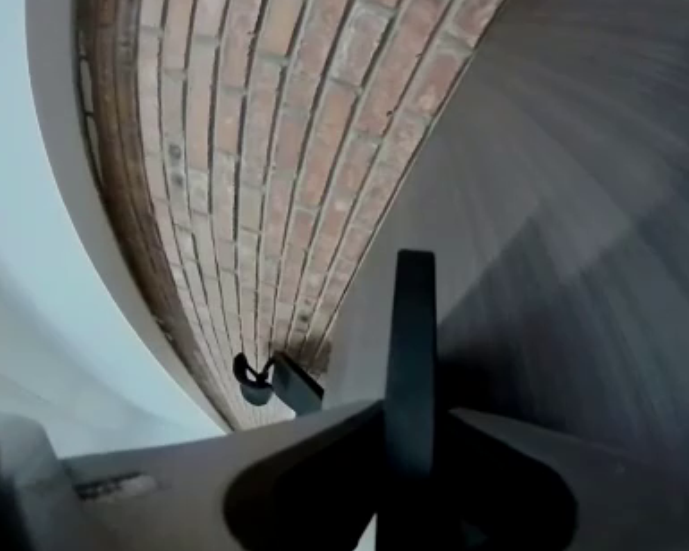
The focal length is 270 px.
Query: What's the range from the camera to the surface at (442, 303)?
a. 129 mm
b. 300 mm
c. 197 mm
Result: c
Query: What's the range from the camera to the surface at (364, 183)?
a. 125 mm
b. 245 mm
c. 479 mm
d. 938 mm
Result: c
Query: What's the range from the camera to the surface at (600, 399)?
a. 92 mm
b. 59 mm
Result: b
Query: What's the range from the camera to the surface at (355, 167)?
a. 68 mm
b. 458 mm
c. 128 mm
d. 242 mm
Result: b
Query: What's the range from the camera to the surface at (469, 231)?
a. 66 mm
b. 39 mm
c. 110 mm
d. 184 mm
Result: d
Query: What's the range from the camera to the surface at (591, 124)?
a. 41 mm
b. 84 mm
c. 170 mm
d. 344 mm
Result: b
